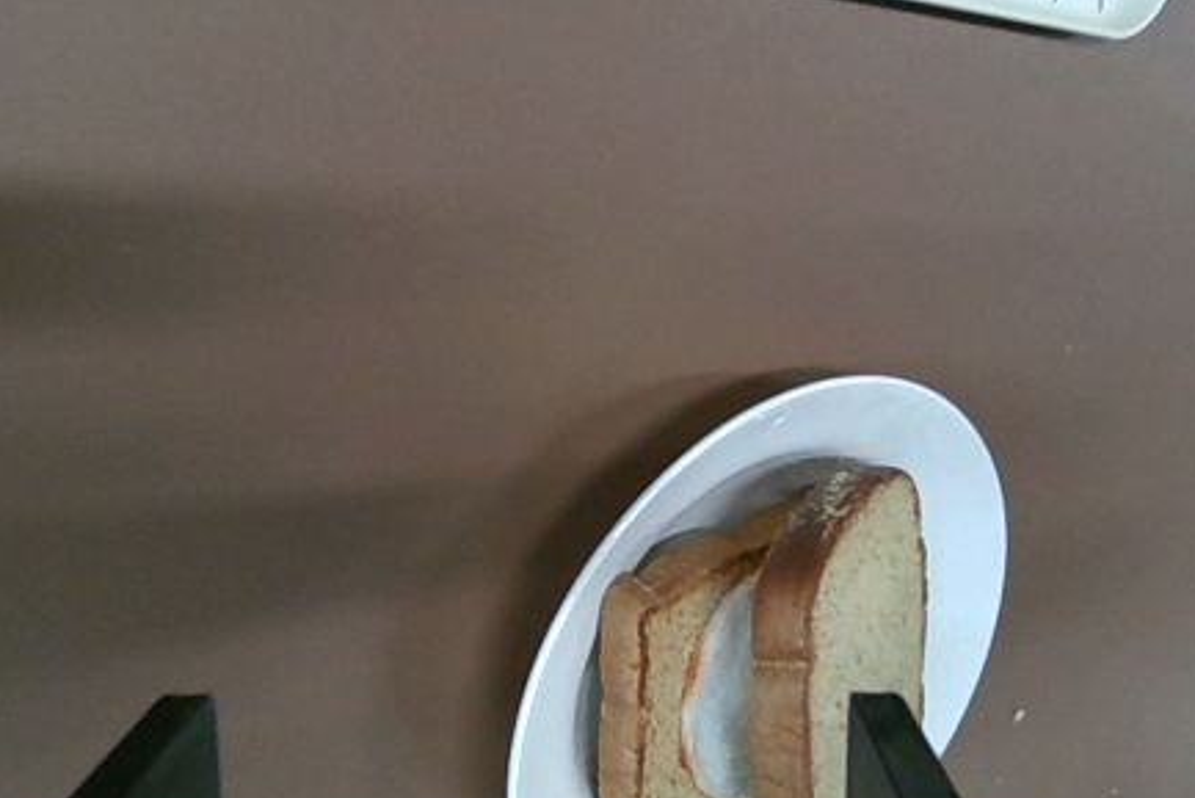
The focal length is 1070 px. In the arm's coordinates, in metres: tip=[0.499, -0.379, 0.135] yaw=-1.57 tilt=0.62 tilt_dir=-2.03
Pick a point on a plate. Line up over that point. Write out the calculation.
Plate: pixel (959, 550)
Where the gripper would land: (268, 404)
Offset right in the image ≈ 0.247 m
Offset up in the image ≈ -0.118 m
Image right, in the arm's axes = (cos(yaw), sin(yaw)) = (cos(-1.57), sin(-1.57)) = (0.001, -1.000)
Image up, in the arm's axes = (-sin(yaw), cos(yaw)) = (1.000, 0.001)
Move = offset right × image right + offset up × image up = 0.247 × (0.001, -1.000) + (-0.118) × (1.000, 0.001) = (-0.118, -0.247) m
Target = tip + move = (0.499, -0.379) + (-0.118, -0.247) = (0.381, -0.626) m
Distance to move = √((-0.118)² + (-0.247)²) = 0.274 m
Lined up before moving (within 0.02 m)? 0.274 ≥ 0.02, so no
